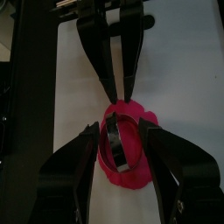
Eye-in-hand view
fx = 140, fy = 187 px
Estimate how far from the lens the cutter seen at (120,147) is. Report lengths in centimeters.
13.7 cm
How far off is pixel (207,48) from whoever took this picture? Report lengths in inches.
8.0 in
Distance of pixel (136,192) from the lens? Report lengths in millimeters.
188 mm
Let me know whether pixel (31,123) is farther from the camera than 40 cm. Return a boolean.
false
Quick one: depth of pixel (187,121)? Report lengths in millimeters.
191 mm
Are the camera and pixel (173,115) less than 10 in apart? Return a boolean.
true
